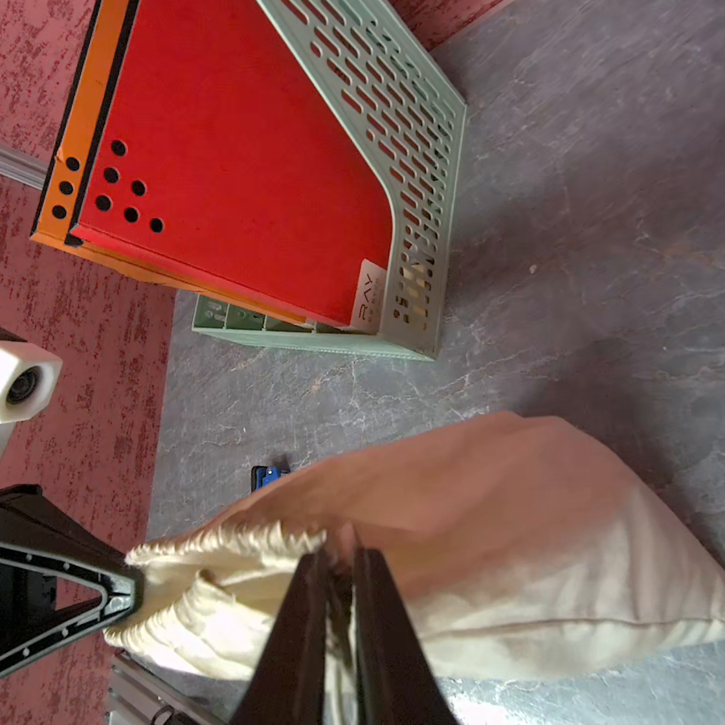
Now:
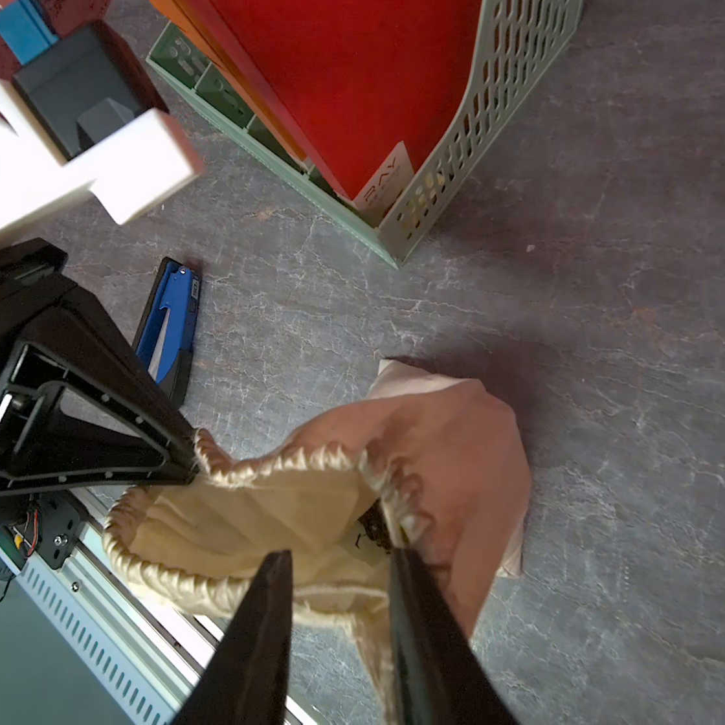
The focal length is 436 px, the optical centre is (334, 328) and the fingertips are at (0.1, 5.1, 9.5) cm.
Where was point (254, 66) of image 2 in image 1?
[212, 275]
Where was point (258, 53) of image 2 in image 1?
[209, 266]
